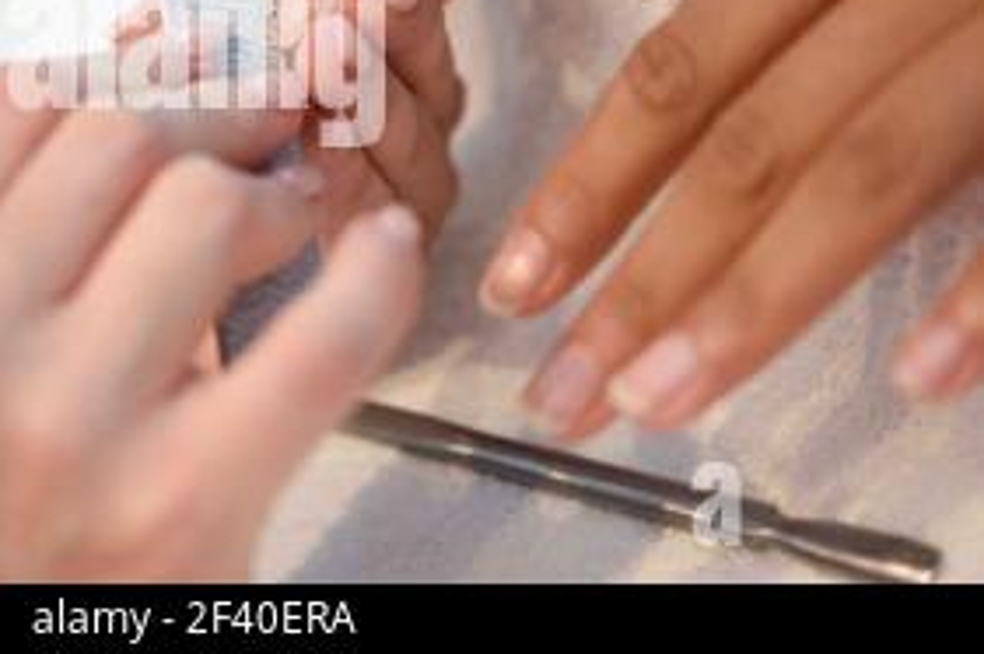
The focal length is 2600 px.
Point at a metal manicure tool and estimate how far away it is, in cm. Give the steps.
Position in the image: (646, 494)
Edge pixels: (351, 417), (933, 571)
Span in the image = √((933 − 351)² + (571 − 417)²) = 602 px
Actual span ≈ 10.5 cm
Distance from the camera = focal length × actual span ÷ span in the image = 2600 × 10.5 ÷ 602 = 45.3 cm
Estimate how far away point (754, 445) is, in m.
0.452
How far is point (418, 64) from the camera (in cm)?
49.4
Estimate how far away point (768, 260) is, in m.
0.379
